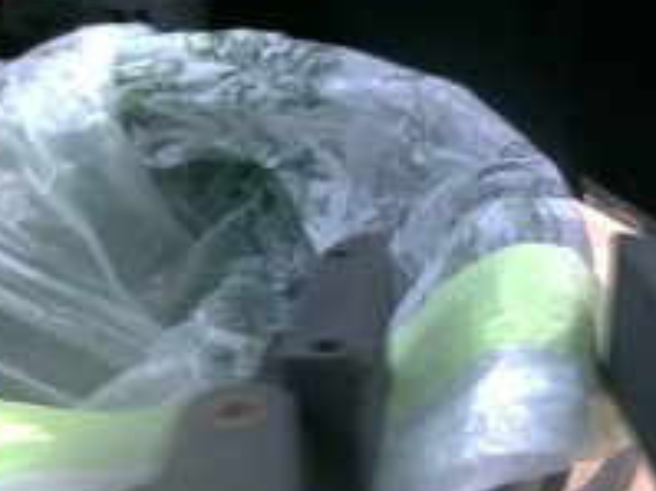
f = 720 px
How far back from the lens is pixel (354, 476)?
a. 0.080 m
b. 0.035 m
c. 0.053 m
a
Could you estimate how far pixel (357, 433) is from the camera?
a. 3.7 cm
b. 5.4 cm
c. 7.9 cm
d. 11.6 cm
c
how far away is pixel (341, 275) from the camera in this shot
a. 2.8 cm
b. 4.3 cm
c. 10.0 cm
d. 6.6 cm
c
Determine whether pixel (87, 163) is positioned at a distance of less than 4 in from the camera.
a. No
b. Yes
a
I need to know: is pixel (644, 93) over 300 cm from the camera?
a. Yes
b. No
b
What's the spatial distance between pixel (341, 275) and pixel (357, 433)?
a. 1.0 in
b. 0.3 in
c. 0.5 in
a
